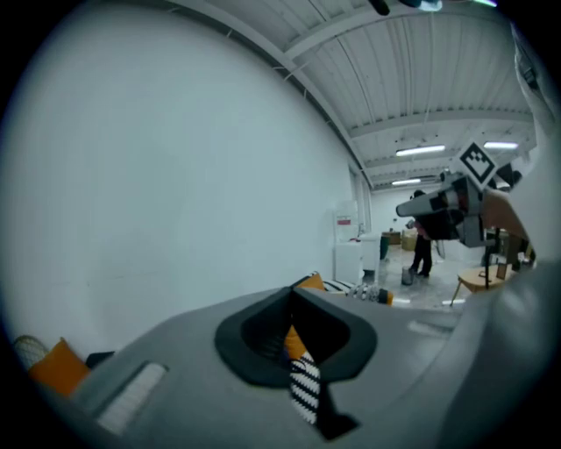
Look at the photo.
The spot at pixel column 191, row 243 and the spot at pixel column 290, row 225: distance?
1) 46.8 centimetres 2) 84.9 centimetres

2

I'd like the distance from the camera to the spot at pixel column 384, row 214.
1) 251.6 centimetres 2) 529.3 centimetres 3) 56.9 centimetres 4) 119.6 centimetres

2

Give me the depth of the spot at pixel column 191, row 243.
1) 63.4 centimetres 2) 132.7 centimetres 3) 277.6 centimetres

1

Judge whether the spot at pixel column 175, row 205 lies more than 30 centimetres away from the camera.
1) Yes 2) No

1

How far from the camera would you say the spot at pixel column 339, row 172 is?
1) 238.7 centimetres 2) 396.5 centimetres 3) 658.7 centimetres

1

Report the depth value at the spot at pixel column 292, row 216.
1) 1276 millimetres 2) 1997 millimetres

1

